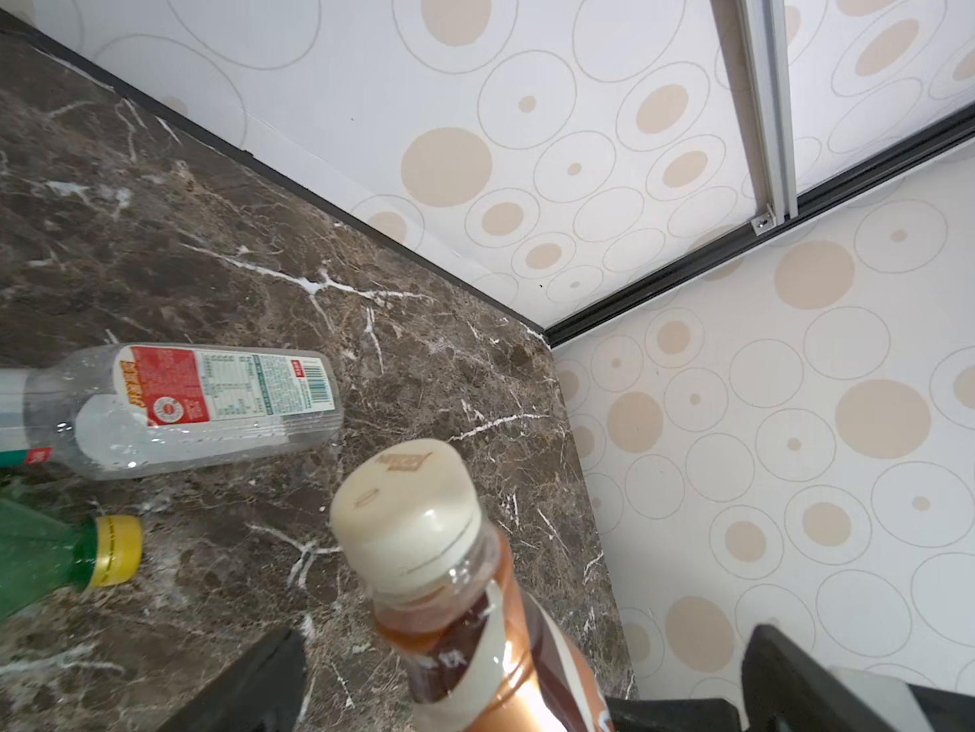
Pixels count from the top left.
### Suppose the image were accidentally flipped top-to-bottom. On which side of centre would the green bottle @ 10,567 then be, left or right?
left

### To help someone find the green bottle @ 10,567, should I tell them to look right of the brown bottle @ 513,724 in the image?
no

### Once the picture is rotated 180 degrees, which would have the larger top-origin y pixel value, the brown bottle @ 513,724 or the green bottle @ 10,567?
the green bottle

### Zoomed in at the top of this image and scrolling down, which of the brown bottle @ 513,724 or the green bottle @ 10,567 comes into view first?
the green bottle

